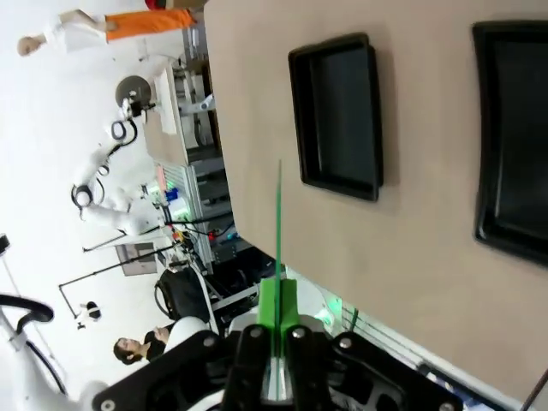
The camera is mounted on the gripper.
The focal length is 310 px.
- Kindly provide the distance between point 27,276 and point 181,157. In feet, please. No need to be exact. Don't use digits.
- eight feet
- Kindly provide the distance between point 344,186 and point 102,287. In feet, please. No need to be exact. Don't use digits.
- ten feet
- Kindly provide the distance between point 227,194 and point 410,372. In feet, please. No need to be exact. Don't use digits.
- eight feet
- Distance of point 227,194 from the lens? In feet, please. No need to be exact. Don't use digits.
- eight feet
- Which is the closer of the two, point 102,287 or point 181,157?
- point 181,157
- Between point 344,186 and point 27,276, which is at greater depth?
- point 27,276
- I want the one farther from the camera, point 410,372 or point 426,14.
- point 426,14
